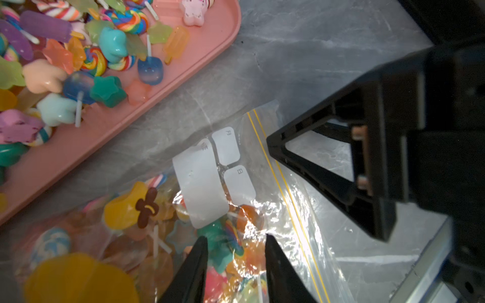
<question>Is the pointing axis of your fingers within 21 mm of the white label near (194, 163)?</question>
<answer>No.</answer>
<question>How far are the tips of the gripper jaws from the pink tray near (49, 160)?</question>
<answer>Approx. 153 mm.</answer>
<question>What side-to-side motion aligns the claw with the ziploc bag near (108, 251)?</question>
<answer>Left by 74 mm.</answer>
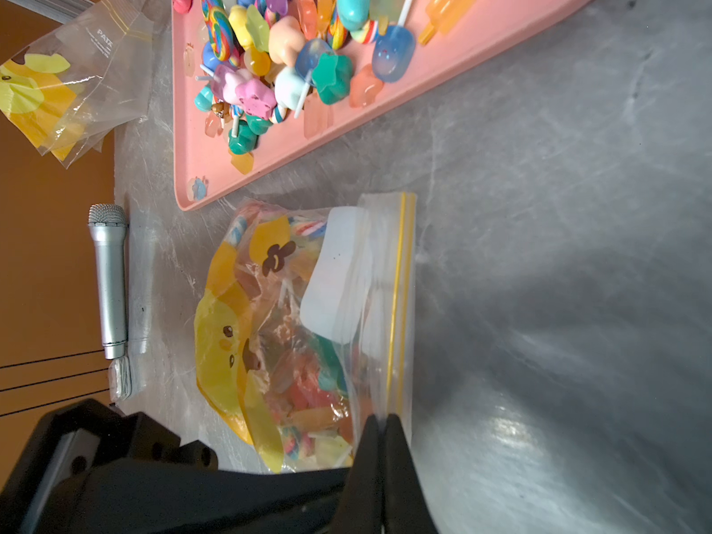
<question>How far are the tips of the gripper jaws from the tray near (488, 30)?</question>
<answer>Approx. 143 mm.</answer>
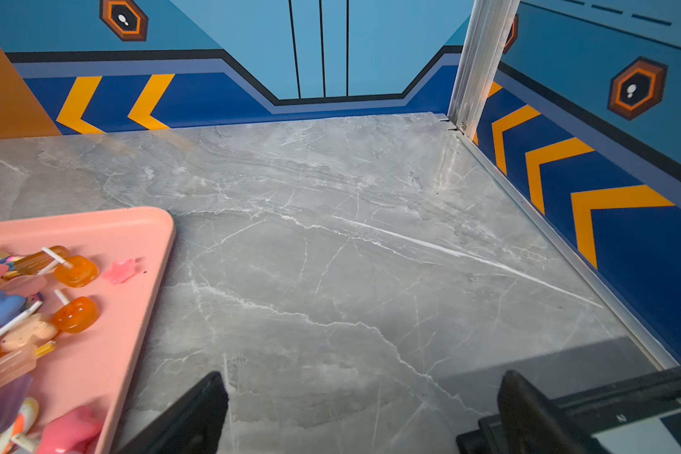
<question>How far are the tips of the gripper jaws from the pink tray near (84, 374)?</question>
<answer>Approx. 183 mm.</answer>
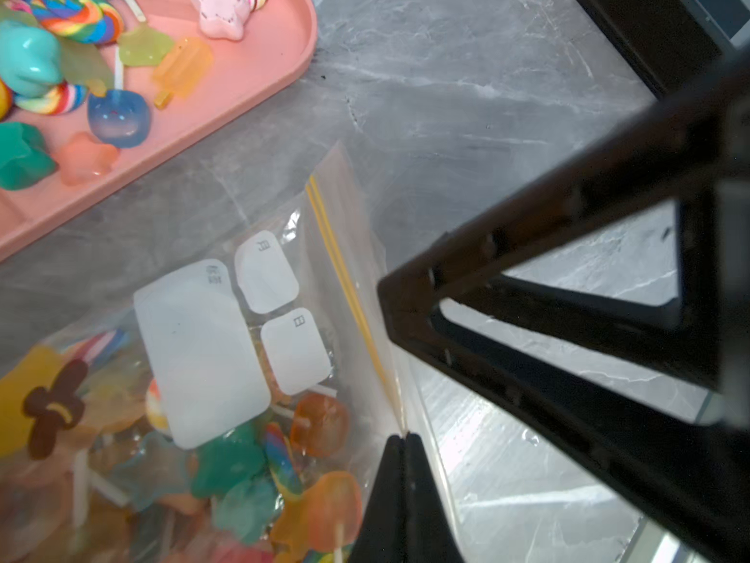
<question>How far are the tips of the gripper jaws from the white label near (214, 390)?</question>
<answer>Approx. 62 mm.</answer>
